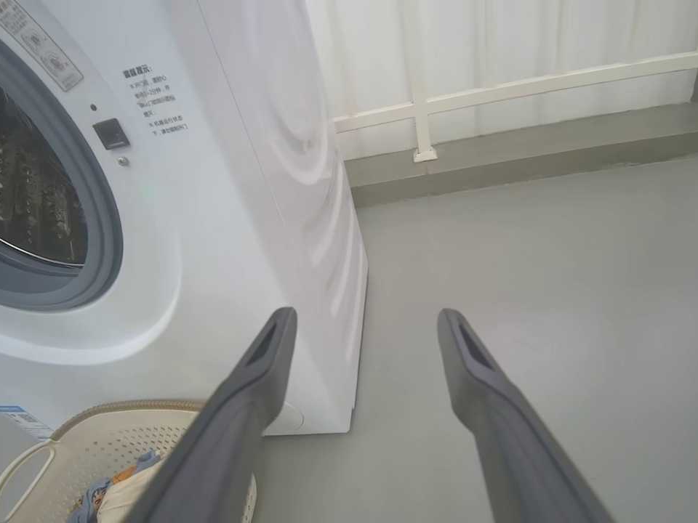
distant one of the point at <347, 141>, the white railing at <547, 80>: point at <347, 141>
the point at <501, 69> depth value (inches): 42.4
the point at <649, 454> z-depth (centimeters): 41.3
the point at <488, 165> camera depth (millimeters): 1059
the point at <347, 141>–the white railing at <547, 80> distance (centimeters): 63.0
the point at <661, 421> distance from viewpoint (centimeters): 44.0
